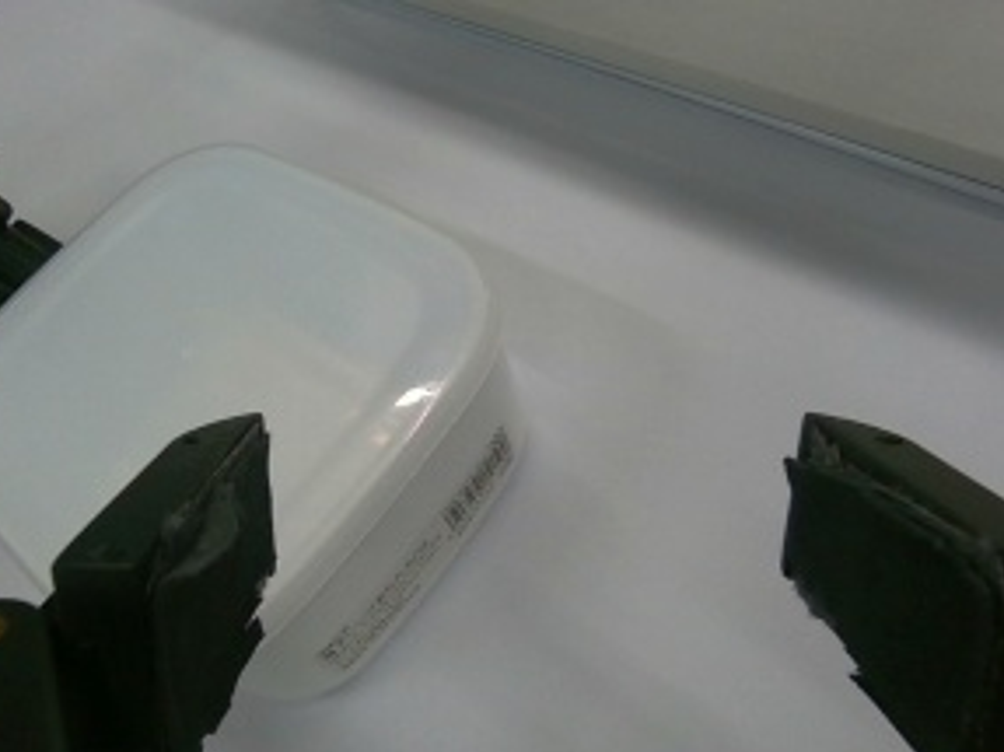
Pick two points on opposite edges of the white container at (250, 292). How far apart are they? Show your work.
Actual size ~ 13.2 cm
Edge pixels: (55, 260), (441, 568)
Apparent size = sqrt((441 - 55)**2 + (568 - 260)**2) = 494 px
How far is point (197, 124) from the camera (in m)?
0.331
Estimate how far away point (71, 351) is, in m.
0.189
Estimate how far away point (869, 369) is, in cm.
20.0
